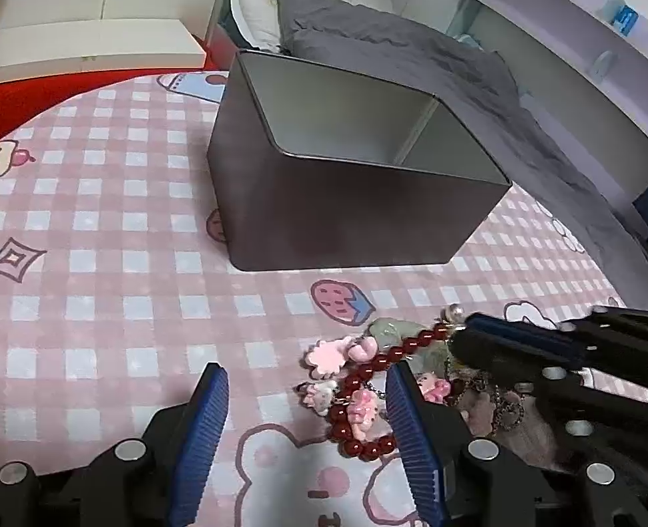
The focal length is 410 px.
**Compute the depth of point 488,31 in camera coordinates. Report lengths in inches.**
That's 64.2 inches.

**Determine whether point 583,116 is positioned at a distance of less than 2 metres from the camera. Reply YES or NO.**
YES

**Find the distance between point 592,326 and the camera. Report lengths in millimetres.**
Approximately 158 millimetres.

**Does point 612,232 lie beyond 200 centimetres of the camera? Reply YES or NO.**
NO

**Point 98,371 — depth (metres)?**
The camera is 0.131 metres from point 98,371.

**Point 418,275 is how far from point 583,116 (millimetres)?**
Close to 1602 millimetres.

